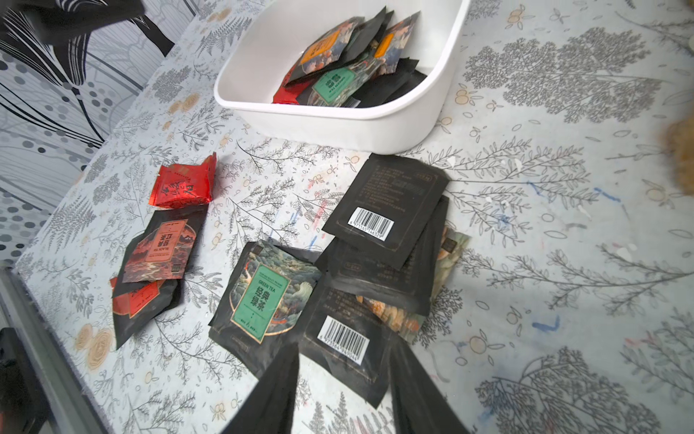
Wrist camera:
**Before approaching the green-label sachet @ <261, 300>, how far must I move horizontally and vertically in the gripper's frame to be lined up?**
0.071 meters left and 0.064 meters down

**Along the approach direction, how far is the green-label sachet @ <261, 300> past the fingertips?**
0.093 meters

